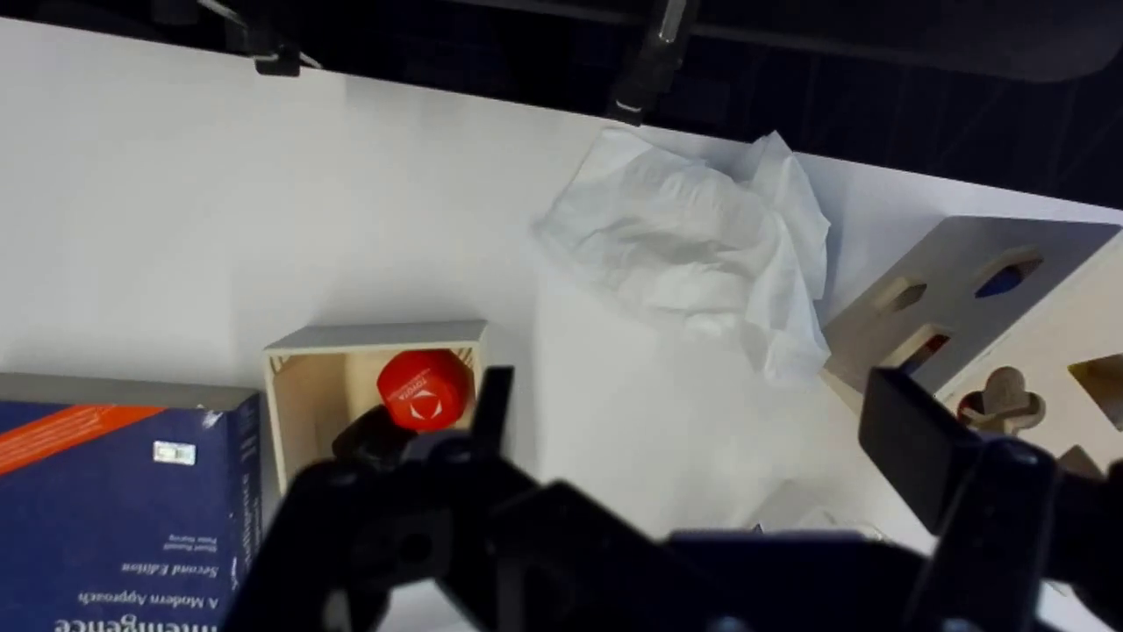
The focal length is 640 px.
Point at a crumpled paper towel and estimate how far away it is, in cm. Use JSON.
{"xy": [692, 233], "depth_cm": 42.6}
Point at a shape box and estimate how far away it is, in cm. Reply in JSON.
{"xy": [991, 319], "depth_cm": 33.3}
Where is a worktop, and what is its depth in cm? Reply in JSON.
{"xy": [396, 193], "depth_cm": 43.3}
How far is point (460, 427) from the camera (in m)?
0.42
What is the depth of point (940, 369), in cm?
33.3
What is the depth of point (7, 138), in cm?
42.3
